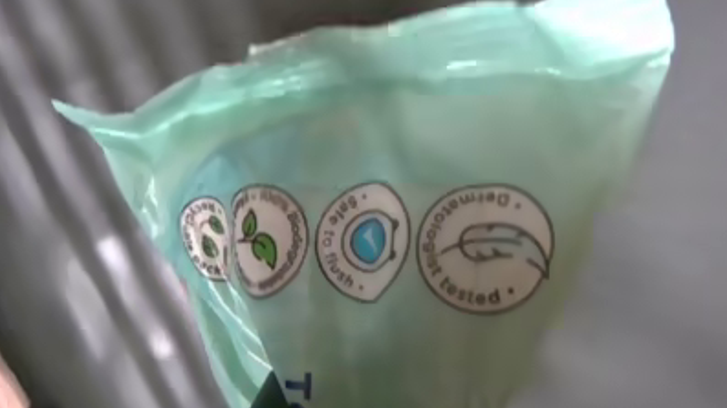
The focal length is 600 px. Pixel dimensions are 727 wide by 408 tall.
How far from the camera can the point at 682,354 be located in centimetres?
16.1

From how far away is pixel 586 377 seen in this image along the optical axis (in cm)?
16.8

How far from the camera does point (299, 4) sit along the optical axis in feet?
0.437

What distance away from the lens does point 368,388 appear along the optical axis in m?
0.069

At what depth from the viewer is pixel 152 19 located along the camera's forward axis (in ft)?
0.452

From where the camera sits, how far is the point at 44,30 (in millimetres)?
141

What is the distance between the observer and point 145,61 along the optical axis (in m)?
0.141

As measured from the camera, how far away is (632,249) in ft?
0.503
